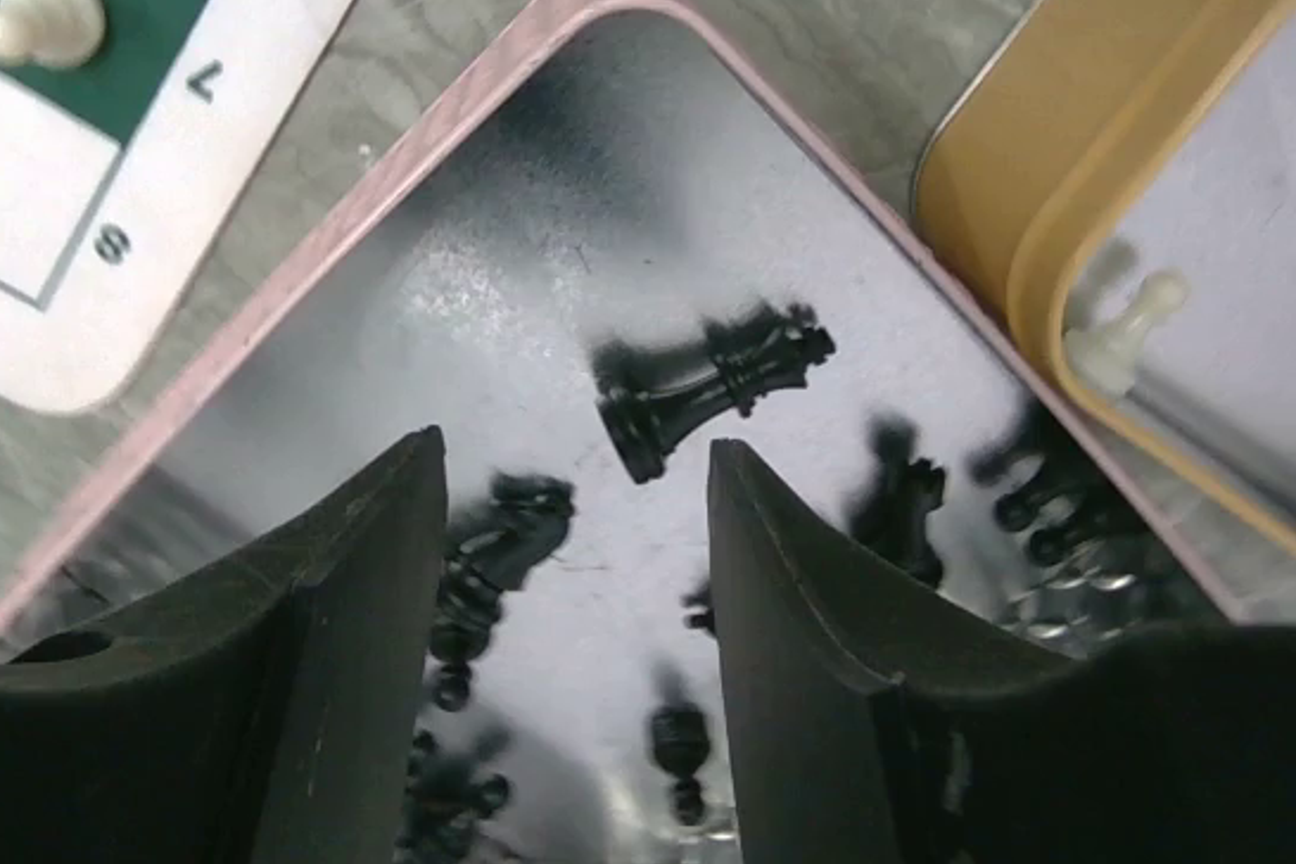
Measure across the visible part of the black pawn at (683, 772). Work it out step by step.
Physical span ~ 2.9 cm
Endpoints: (676, 704), (689, 825)
Span in the image = sqrt((689 - 676)**2 + (825 - 704)**2) = 122 px
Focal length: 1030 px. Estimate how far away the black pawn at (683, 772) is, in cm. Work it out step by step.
Distance from the camera = focal length * physical span / span in the image = 1030 * 2.9 / 122 = 24.5 cm
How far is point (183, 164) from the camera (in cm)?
18.4
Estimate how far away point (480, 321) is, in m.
0.200
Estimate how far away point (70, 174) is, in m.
0.183
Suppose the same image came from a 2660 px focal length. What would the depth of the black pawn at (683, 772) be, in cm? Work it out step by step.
Distance from the camera = focal length * physical span / span in the image = 2660 * 2.9 / 122 = 63.2 cm
